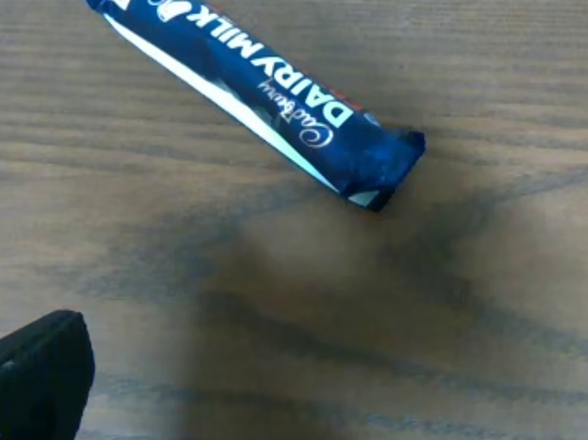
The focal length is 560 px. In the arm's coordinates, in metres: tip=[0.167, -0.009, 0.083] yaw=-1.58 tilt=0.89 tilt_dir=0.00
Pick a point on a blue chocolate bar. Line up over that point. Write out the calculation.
Blue chocolate bar: pixel (361, 156)
Where the gripper would land: (339, 373)
Gap right in the image ≈ 0.006 m
Gap up in the image ≈ 0.068 m
Image right, in the arm's axes = (cos(yaw), sin(yaw)) = (cos(-1.58), sin(-1.58)) = (-0.009, -1.000)
Image up, in the arm's axes = (-sin(yaw), cos(yaw)) = (1.000, -0.009)
Move = gap right × image right + gap up × image up = 0.006 × (-0.009, -1.000) + 0.068 × (1.000, -0.009) = (0.068, -0.007) m
Goal = tip + move = (0.167, -0.009) + (0.068, -0.007) = (0.235, -0.016) m
Distance to move = √(0.068² + (-0.007)²) = 0.068 m
Lined up before the move (within 0.02 m)? 0.068 ≥ 0.02, so no
